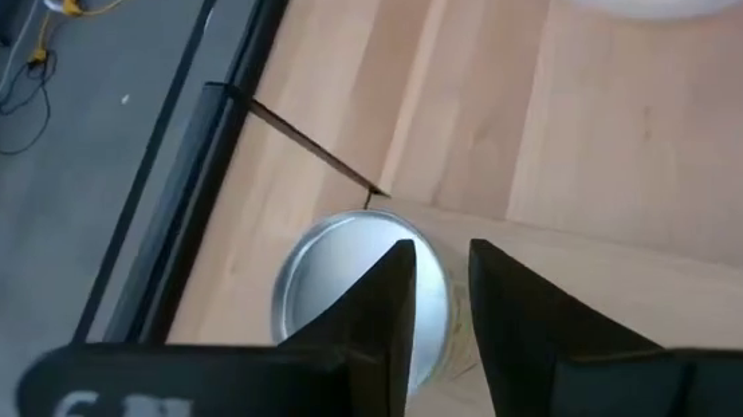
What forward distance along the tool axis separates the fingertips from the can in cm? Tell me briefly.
4.6 centimetres ahead.
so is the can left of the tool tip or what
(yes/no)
Yes
